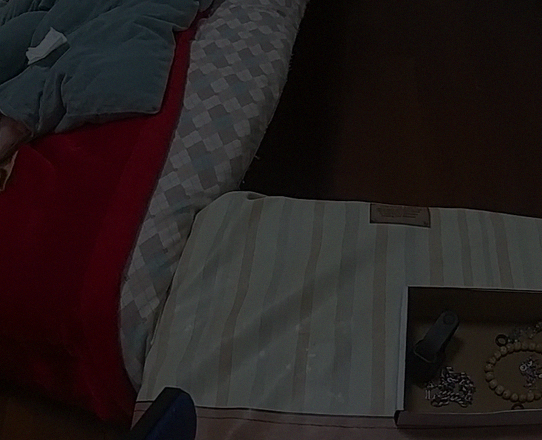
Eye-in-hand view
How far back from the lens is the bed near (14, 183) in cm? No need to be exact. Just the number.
65
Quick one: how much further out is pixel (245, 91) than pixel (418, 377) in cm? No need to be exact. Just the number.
35
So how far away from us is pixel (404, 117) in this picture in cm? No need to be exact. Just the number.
129
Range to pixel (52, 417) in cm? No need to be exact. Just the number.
92
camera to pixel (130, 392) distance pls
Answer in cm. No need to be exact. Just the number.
50
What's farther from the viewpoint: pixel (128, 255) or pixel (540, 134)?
pixel (540, 134)
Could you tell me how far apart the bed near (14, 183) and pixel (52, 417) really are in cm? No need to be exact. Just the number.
62
